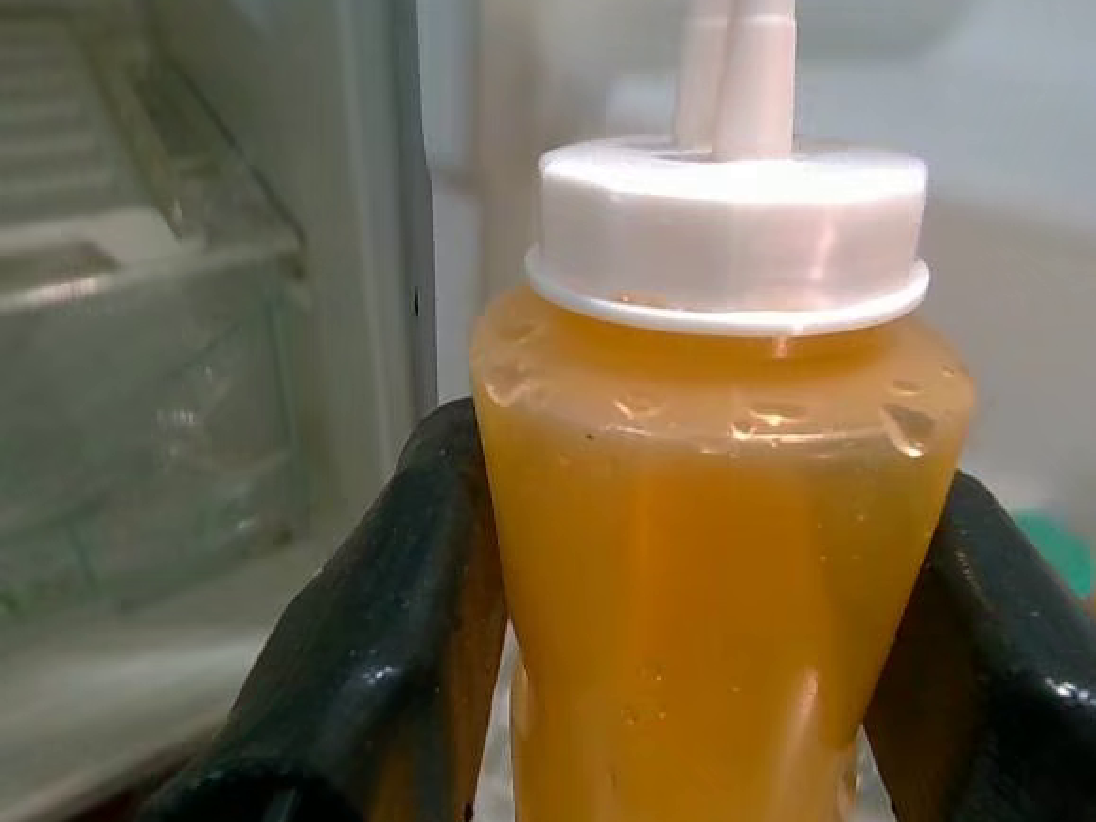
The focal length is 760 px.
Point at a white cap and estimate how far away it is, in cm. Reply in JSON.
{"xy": [725, 228], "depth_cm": 5.8}
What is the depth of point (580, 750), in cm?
7.5
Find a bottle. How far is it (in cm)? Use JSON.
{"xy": [722, 408], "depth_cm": 5.8}
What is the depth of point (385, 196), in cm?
23.6
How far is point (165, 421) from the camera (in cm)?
37.5
